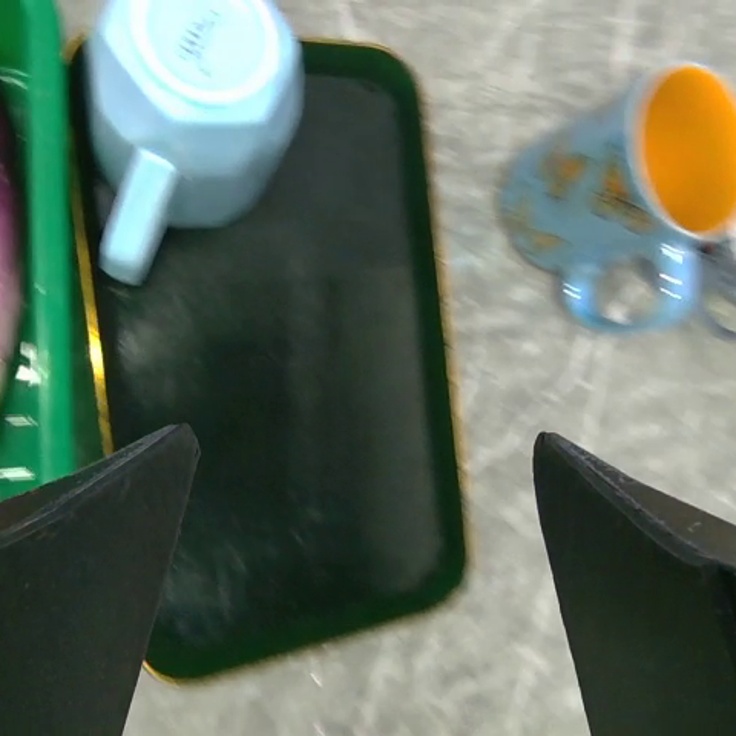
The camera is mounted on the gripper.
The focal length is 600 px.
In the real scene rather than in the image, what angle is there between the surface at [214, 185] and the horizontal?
89 deg
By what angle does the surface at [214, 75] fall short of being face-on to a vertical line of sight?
2 deg
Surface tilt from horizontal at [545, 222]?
89 deg
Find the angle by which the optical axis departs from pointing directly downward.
21 deg
